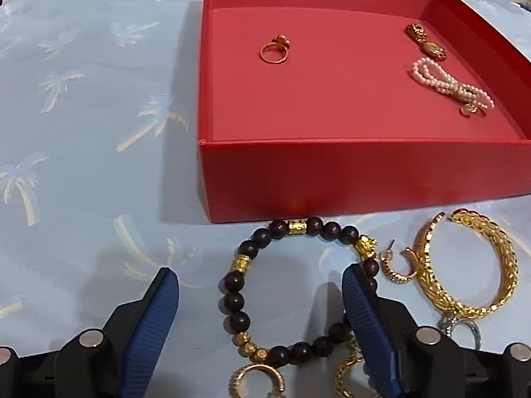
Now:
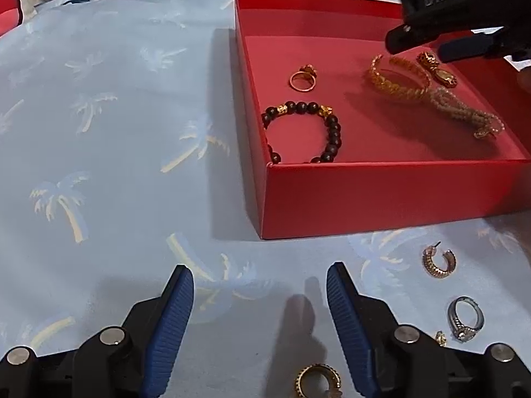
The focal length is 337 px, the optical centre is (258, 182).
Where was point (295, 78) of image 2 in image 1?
[266, 50]
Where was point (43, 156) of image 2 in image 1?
[7, 138]
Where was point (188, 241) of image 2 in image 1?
[134, 223]
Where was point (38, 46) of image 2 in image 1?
[15, 26]
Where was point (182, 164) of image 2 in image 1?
[138, 142]
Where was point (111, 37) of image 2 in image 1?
[85, 14]
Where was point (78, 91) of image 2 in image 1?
[47, 71]
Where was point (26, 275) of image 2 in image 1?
out of view
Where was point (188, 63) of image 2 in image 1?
[159, 36]
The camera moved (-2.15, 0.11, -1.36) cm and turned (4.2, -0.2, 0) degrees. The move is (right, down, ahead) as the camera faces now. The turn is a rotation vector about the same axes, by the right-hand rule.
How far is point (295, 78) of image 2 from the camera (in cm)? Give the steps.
In image 1: (266, 50)
Lens distortion: too large to triangulate
Depth by eye: about 26.0 cm
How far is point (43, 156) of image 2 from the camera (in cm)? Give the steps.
In image 1: (7, 138)
Lens distortion: too large to triangulate
Depth by eye: about 19.0 cm
